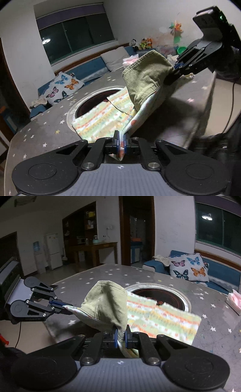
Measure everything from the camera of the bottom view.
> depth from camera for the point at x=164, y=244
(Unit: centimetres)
181.9cm
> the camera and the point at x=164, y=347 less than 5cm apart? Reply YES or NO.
NO
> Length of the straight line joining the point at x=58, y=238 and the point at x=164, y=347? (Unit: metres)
5.019m
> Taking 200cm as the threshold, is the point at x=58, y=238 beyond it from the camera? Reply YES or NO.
YES
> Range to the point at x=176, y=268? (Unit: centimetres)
140.0cm
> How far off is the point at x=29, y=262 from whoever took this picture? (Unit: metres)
3.118m
